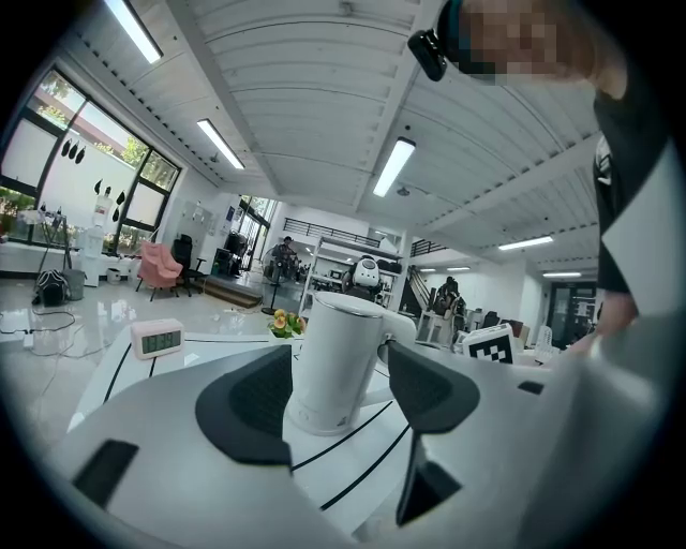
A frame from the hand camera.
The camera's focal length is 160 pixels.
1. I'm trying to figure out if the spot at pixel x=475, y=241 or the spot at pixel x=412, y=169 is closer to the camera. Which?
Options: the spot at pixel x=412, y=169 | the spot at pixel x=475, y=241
the spot at pixel x=412, y=169
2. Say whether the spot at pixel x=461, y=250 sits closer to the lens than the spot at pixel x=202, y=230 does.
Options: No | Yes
No
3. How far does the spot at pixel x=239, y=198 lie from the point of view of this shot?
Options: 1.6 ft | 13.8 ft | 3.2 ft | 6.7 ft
13.8 ft
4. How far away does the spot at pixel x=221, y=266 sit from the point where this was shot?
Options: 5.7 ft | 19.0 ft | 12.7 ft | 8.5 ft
12.7 ft
